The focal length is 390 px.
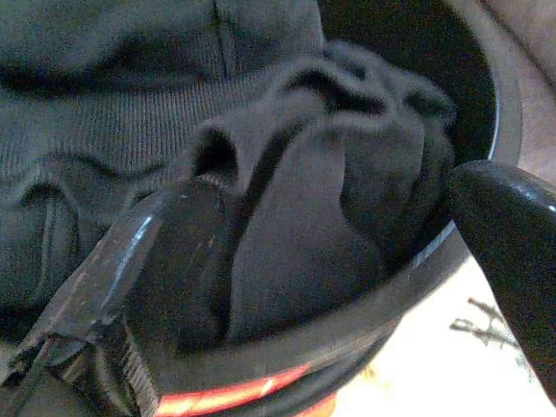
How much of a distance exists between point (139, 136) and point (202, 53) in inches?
1.36

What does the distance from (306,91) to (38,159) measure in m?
0.08

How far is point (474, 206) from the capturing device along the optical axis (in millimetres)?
90

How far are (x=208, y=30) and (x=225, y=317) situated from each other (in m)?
0.09

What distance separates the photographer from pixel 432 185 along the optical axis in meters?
0.15

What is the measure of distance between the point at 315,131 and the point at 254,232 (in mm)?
35

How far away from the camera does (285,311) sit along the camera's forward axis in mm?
114

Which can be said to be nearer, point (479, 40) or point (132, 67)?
point (132, 67)

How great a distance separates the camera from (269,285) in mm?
114

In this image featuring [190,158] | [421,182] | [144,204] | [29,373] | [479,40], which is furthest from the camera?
[479,40]

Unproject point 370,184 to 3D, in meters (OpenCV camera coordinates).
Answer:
(0.034, -0.009, 0.141)

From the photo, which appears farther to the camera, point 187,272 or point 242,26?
point 242,26

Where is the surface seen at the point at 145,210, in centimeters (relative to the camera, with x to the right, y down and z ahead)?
(-2.5, 0.0, 7.4)

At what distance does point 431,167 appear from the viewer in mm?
148

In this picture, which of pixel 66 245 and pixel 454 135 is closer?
pixel 66 245

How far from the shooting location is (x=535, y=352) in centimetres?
7.2

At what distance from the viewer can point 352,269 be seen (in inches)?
4.85

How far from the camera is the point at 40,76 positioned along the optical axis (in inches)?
4.68

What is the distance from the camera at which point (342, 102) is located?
13.1 cm

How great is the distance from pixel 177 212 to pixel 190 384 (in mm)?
46

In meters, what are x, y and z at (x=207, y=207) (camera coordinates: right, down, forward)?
(-0.016, 0.000, 0.090)

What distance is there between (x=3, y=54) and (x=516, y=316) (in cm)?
14.8

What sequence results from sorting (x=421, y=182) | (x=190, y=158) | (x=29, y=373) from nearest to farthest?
(x=29, y=373) → (x=190, y=158) → (x=421, y=182)
